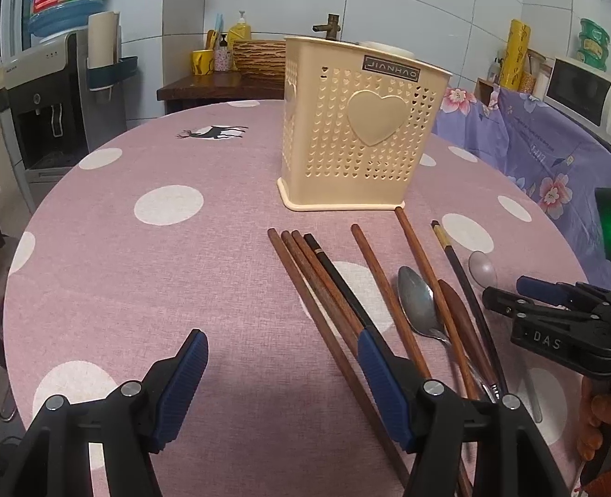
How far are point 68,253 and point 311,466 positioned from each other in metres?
0.247

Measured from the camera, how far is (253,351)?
15.7cm

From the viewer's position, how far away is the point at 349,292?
0.635 feet

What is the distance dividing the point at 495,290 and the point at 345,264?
0.130 metres

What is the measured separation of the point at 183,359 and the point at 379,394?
0.068 metres

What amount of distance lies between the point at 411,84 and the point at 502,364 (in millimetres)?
233

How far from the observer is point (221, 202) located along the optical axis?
0.865 ft

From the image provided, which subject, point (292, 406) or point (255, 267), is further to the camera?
point (255, 267)

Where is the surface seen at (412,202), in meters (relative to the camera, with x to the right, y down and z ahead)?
(0.126, -0.055, 0.316)

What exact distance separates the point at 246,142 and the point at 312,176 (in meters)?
0.183

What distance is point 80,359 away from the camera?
0.126 meters

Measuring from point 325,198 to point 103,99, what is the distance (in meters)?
0.772

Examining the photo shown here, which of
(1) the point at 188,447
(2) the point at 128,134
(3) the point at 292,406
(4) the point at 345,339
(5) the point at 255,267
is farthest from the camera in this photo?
(2) the point at 128,134

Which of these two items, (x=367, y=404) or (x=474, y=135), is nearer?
(x=367, y=404)

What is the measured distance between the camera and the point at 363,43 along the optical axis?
2.145ft

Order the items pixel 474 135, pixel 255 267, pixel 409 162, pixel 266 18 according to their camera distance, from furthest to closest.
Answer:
pixel 266 18 > pixel 474 135 > pixel 409 162 > pixel 255 267

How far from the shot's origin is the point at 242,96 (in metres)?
0.737

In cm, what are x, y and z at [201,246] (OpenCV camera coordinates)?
(-8.2, -0.2, 21.6)

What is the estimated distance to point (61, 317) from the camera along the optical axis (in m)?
0.142

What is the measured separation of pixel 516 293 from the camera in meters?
0.225

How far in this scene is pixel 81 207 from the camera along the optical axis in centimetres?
23.4

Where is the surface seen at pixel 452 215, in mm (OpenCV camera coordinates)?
(179, -41, 312)
